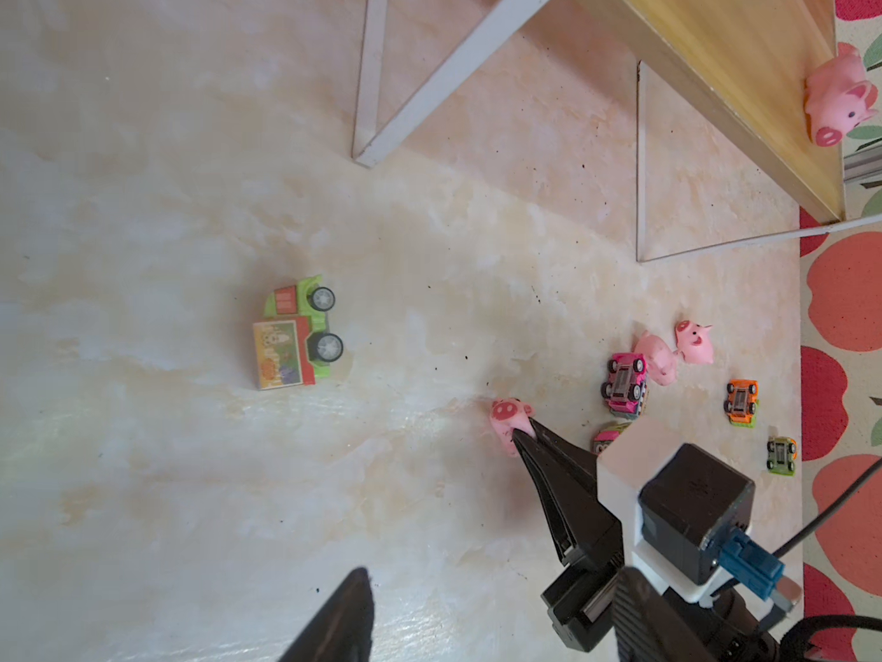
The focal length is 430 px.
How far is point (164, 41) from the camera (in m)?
0.196
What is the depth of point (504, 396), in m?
0.307
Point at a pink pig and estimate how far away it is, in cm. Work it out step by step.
Pixel: (843, 94)
Edges: (820, 65), (852, 129)
Apparent span = sqrt((852 - 820)^2 + (129 - 65)^2) = 72 px
Physical span: about 4.1 cm
Distance = focal length * physical span / apparent span = 430 * 4.1 / 72 = 24.5 cm
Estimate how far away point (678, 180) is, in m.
0.483
